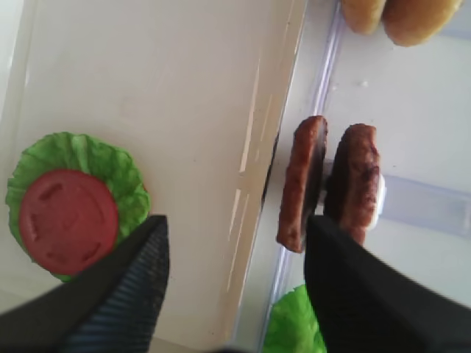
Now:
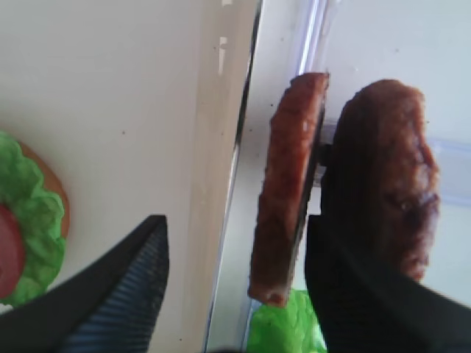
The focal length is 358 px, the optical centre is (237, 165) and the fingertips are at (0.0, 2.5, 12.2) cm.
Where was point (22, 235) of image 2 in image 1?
[118, 222]
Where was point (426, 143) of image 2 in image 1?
[374, 145]
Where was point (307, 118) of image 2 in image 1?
[310, 134]
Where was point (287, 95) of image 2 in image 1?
[300, 126]
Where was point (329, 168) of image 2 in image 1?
[329, 192]
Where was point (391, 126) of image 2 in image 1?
[357, 137]
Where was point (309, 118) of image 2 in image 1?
[311, 134]
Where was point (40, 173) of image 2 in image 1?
[141, 178]
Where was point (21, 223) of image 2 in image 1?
[120, 214]
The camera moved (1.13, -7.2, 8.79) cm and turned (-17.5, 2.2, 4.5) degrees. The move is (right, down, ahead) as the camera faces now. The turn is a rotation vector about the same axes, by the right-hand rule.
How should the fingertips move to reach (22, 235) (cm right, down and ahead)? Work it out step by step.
Match in image 1: (118, 222)
Lens distortion: small
Without the rotation = (118, 222) rotated by (17.5, -2.2, -4.5) degrees = (104, 122)
Disparity in y = 122 - 235 = -113 px
Pixels from centre = 122 - 165 = -43 px
Depth = (focal length * move down - pixels from centre * move ahead) / disparity = (358 * (-7.2) - (-43) * 8.79) / (-113) = (-2577.6 - (-377.97)) / (-113) = -2199.63 / (-113) = 19.5 cm
Right of the camera = (x - centre x) * depth / focal length = (22 - 237) * 19.5 / 358 = -11.7 cm
Down from the camera = (y - centre y) * depth / focal length = (235 - 165) * 19.5 / 358 = 3.8 cm
From the fingertips = (right, down, depth) - fingertips = (-11.7, 3.8, 19.5) - (0.0, 2.5, 12.2) = (-11.7, 1.3, 7.3) cm
Between the fingers? no
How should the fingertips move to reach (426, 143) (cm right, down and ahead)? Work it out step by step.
Match in image 1: (374, 145)
Lens distortion: small
Without the rotation = (374, 145) rotated by (17.5, -2.2, -4.5) degrees = (361, 20)
Disparity in y = 20 - 143 = -123 px
Pixels from centre = 20 - 165 = -145 px
Depth = (focal length * move down - pixels from centre * move ahead) / disparity = (358 * (-7.2) - (-145) * 8.79) / (-123) = (-2577.6 - (-1274.55)) / (-123) = -1303.05 / (-123) = 10.6 cm
Right of the camera = (x - centre x) * depth / focal length = (426 - 237) * 10.6 / 358 = 5.6 cm
Down from the camera = (y - centre y) * depth / focal length = (143 - 165) * 10.6 / 358 = -0.7 cm
From the fingertips = (right, down, depth) - fingertips = (5.6, -0.7, 10.6) - (0.0, 2.5, 12.2) = (5.6, -3.2, -1.6) cm
Between the fingers? no
